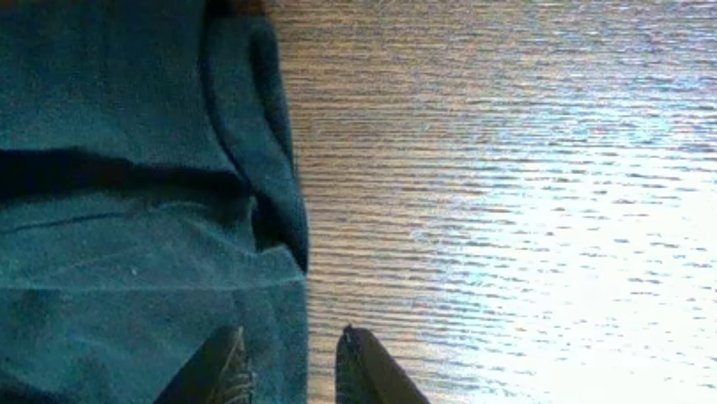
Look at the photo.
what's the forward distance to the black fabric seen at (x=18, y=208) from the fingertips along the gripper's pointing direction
5.6 cm in the pointing direction.
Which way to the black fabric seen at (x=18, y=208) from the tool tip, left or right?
Left, as far as I can tell.
